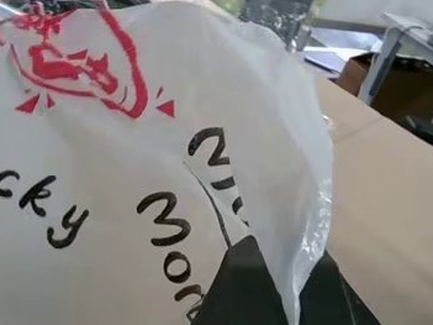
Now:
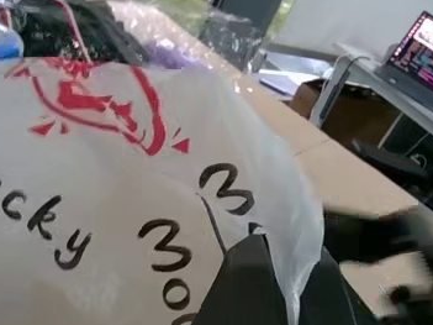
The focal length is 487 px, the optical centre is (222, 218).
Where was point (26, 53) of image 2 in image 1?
hidden
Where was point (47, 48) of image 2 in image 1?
hidden
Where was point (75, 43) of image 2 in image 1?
hidden
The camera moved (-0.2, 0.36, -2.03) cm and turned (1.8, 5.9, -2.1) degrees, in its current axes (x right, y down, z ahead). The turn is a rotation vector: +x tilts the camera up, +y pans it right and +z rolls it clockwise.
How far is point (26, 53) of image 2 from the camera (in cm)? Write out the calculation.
Same point in image 1: hidden, so can't triangulate
Depth by eye ~ 38.0 cm
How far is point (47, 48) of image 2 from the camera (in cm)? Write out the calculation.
Same point in image 1: hidden, so can't triangulate
Depth by eye ~ 38.7 cm
